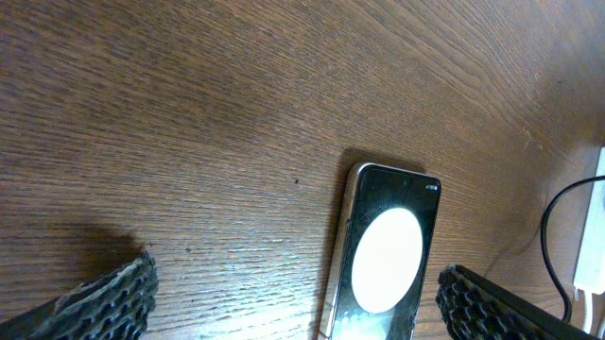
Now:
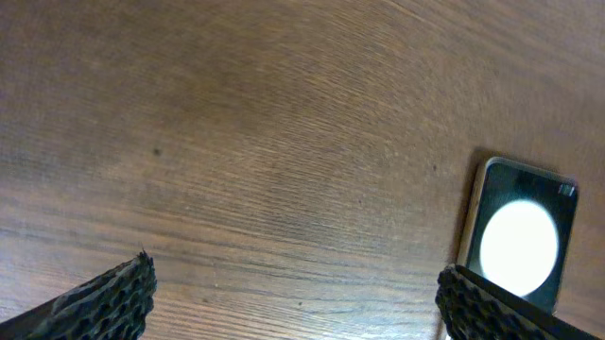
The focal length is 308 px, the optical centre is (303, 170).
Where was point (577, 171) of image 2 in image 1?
[438, 164]
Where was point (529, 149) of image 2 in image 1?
[400, 145]
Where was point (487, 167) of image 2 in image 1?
[358, 176]
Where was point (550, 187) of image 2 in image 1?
[417, 189]
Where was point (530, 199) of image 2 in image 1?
[400, 206]
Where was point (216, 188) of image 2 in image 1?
out of view
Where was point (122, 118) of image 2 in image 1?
out of view
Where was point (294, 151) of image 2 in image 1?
[48, 189]
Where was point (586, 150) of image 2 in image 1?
[446, 141]
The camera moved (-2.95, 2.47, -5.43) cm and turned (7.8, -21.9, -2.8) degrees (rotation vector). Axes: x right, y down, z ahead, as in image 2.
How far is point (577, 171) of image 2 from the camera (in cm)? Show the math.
Match in image 1: (438, 164)
Lens distortion: small
With the camera's turn undone = (438, 164) rotated by (-7.8, 21.9, 2.8) degrees = (619, 224)
Parallax in y = 224 - 171 = 53 px
Pixels from centre = 224 - 170 = 54 px
Depth = (focal length * move down - pixels from centre * move ahead) / parallax = (308 * 2.47 - 54 * (-5.43)) / 53 = (760.76 - (-293.22)) / 53 = 1053.98 / 53 = 19.9 cm
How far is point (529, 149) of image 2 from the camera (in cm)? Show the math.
Match in image 1: (400, 145)
Lens distortion: small
With the camera's turn undone = (400, 145) rotated by (-7.8, 21.9, 2.8) degrees = (556, 196)
Parallax in y = 196 - 149 = 47 px
Pixels from centre = 196 - 170 = 26 px
Depth = (focal length * move down - pixels from centre * move ahead) / parallax = (308 * 2.47 - 26 * (-5.43)) / 47 = (760.76 - (-141.18)) / 47 = 901.94 / 47 = 19.2 cm
